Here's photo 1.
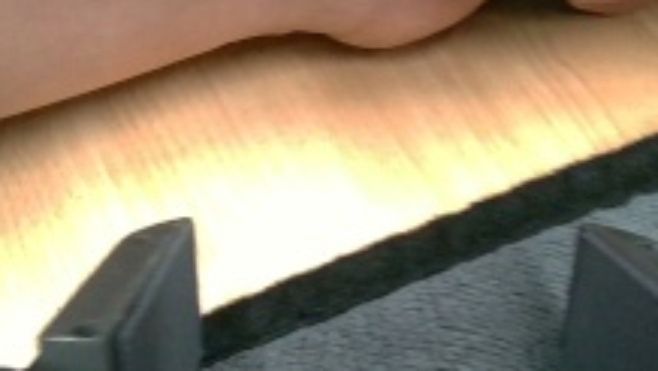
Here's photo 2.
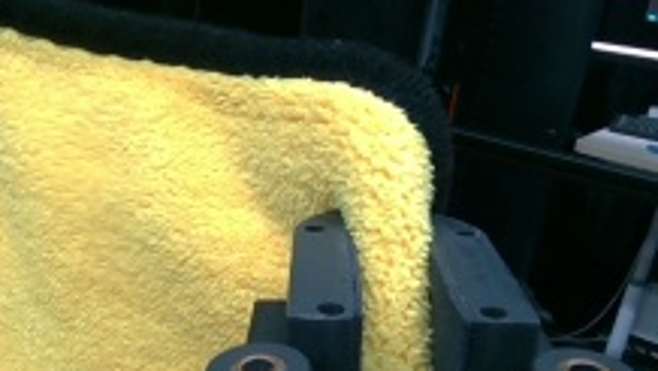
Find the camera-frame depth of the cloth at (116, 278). approx. 15 cm
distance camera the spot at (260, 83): approx. 12 cm
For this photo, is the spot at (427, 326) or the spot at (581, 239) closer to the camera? the spot at (427, 326)
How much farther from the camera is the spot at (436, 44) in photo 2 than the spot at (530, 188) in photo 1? 189 cm
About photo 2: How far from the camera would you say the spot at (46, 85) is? approx. 15 cm
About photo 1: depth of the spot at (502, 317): approx. 11 cm
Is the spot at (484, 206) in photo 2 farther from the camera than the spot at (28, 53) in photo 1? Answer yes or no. yes
